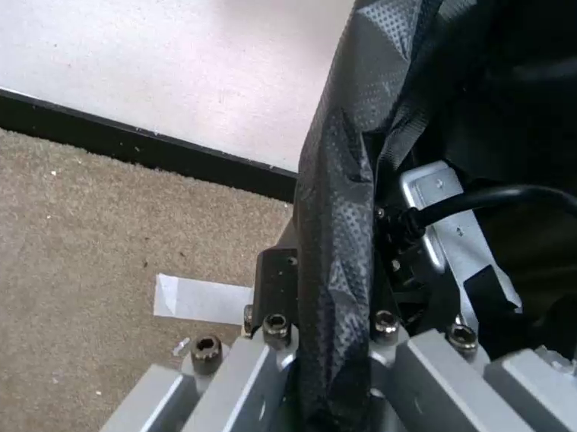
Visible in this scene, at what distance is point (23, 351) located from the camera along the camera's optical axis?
0.423m

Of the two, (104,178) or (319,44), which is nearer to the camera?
(319,44)

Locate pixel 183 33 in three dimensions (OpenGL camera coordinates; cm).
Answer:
(-12.8, 16.7, -44.6)

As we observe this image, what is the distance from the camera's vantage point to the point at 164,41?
451 millimetres

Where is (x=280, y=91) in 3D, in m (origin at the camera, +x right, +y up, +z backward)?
(-0.011, 0.130, -0.513)

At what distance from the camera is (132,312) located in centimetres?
49.4

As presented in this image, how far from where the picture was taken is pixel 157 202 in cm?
59.6

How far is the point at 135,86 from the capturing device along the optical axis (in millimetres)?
497

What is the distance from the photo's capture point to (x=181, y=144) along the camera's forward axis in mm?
584

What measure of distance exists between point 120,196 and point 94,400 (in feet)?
0.779

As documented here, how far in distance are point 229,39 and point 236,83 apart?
0.178 ft

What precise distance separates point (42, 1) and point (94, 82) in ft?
0.308

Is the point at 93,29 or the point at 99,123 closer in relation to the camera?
the point at 93,29

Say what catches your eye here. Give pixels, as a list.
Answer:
- trash bag (343, 222)

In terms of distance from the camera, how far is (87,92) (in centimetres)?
50.5

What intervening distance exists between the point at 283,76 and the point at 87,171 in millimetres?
329

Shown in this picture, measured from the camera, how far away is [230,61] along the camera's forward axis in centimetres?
47.6
